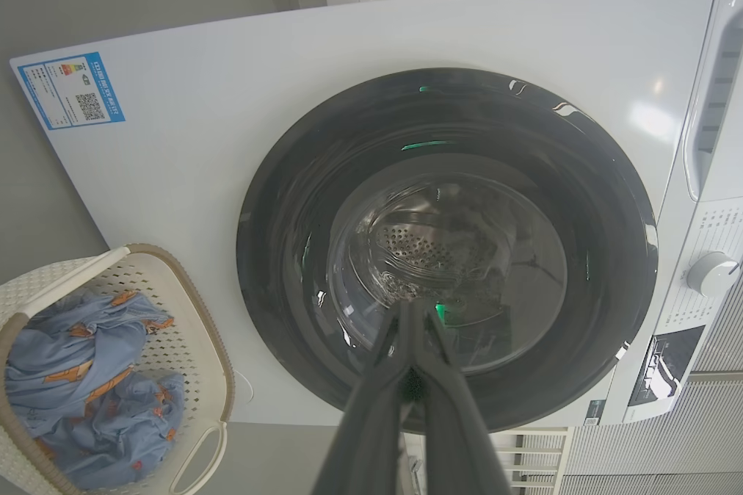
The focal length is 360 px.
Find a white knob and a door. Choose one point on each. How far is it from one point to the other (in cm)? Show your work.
White knob: at (713, 273), depth: about 40.0 cm
Door: at (282, 282), depth: about 41.9 cm
Offset across the image: about 49.2 cm
Depth offset = 41.9 - 40.0 = 1.9 cm
Straight-line distance = sqrt(offset across the image^2 + depth offset^2) = sqrt(49.2^2 + 1.9^2) = 49.2 cm
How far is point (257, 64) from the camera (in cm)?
33.1
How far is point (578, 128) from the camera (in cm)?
31.9
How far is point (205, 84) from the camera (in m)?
0.342
